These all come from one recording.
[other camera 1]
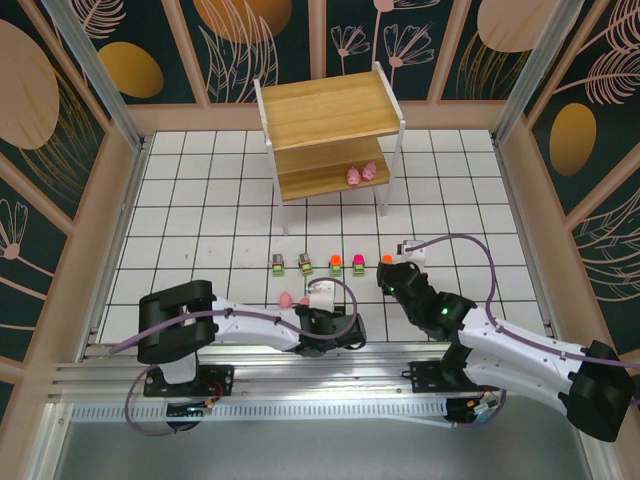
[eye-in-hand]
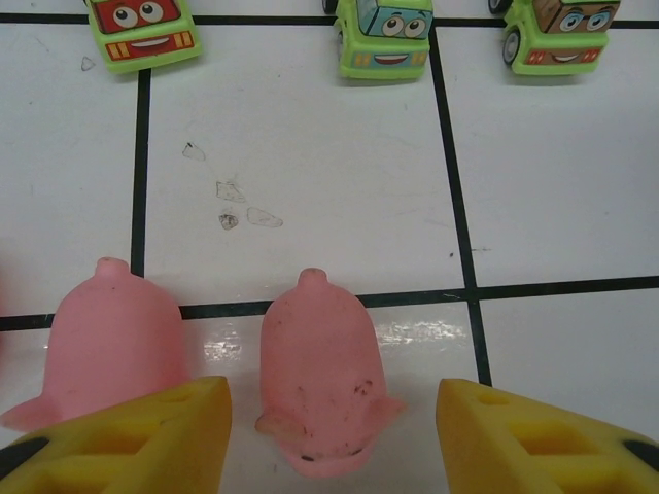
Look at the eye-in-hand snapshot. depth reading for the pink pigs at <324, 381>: 9 centimeters.
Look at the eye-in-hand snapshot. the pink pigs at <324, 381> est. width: 4 centimeters.
